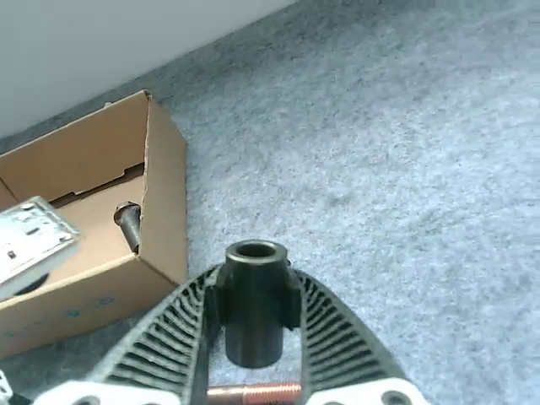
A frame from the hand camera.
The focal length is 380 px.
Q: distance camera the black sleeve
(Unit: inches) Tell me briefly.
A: It's roughly 4.1 inches from the lens.
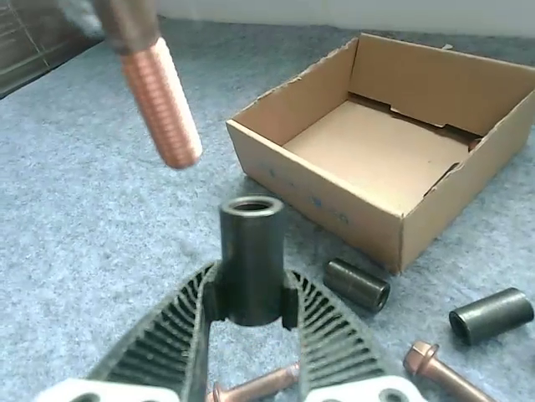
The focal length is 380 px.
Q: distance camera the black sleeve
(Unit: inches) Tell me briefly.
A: It's roughly 4.2 inches from the lens.
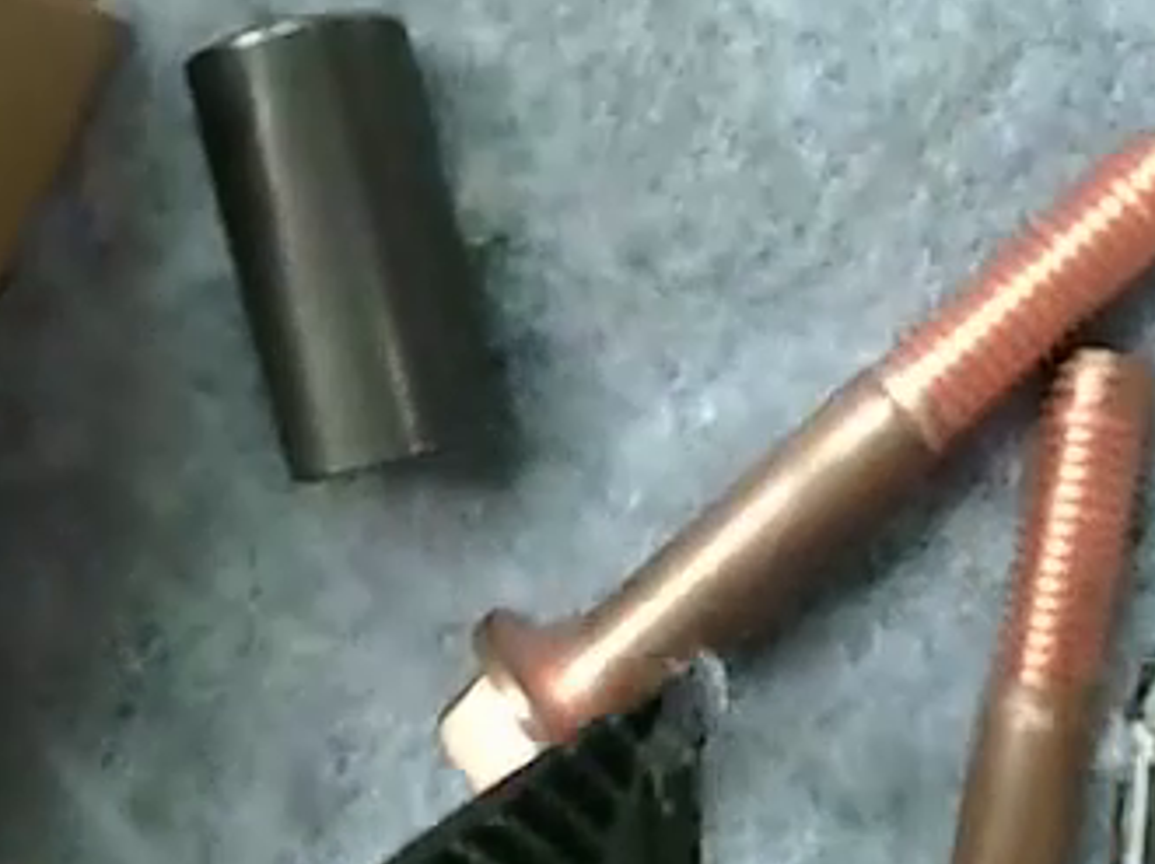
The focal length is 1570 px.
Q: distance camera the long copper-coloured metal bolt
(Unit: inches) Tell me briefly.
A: It's roughly 5.1 inches from the lens.
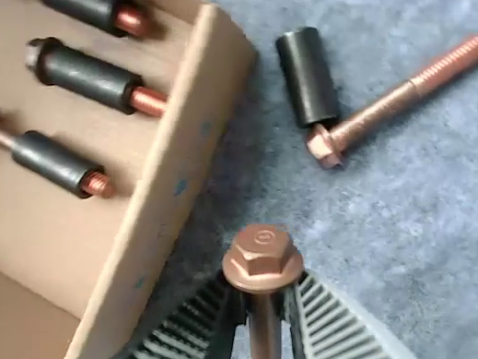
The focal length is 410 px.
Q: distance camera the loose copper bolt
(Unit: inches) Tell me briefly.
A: It's roughly 6.2 inches from the lens.
